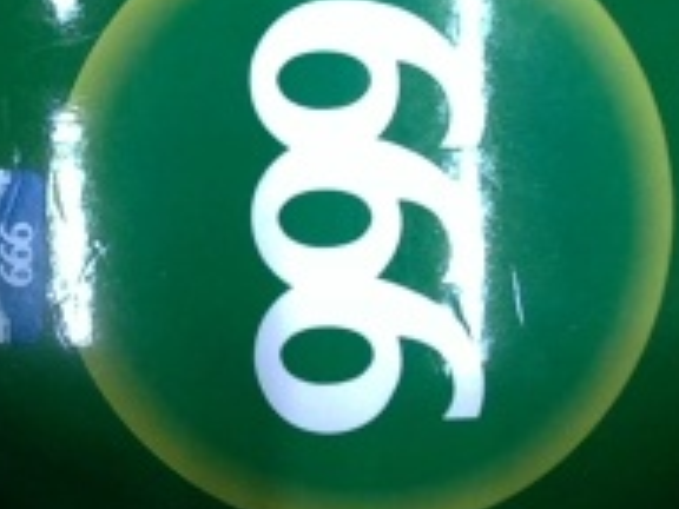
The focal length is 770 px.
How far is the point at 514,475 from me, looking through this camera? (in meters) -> It's roughly 0.077 m from the lens.
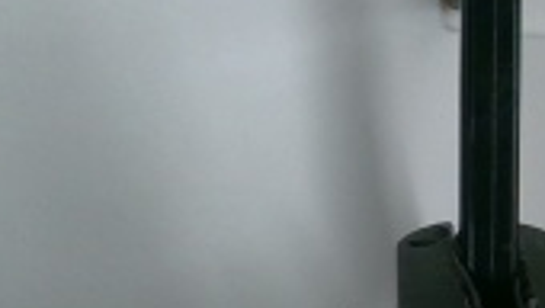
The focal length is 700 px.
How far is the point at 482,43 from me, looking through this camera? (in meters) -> It's roughly 0.091 m from the lens.
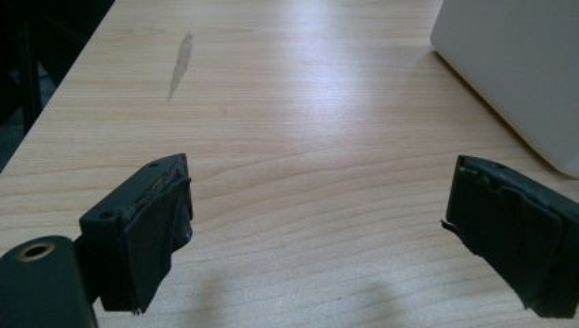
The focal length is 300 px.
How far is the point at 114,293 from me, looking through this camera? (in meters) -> It's roughly 0.065 m from the lens.
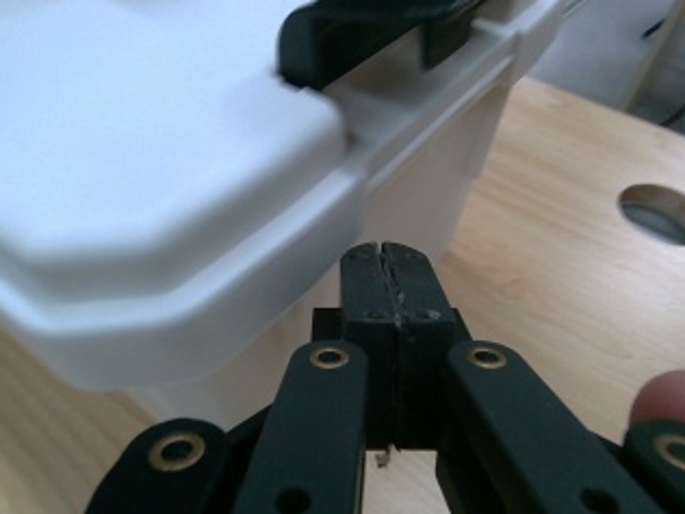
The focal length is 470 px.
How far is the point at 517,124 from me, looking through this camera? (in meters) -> It's roughly 0.318 m from the lens.
